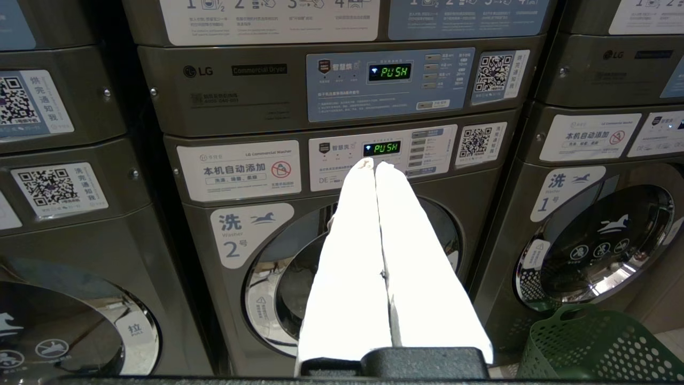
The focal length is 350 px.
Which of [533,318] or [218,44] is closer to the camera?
[218,44]

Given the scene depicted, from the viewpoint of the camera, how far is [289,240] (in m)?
0.703

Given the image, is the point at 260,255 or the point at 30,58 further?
the point at 260,255

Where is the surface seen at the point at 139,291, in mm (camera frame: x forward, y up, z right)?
(689, -187, -395)

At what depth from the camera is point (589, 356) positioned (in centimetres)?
120.9

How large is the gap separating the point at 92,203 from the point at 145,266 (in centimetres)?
16.2

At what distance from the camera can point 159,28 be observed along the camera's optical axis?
0.446 meters

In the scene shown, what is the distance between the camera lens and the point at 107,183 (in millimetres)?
552

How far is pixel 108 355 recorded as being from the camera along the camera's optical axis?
759 mm

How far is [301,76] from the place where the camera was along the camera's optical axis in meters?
0.516

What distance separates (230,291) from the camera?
0.743 meters

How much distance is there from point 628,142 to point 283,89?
745 mm

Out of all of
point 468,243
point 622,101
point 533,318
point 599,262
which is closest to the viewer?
point 622,101

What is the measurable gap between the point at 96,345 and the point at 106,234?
305 mm

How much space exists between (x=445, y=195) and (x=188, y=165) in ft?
1.657

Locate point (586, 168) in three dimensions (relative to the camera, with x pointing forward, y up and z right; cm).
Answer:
(77.1, 6.2, 54.9)

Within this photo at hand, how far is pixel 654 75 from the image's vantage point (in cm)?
66.0

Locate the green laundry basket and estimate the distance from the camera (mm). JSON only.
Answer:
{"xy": [598, 347], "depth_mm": 1180}
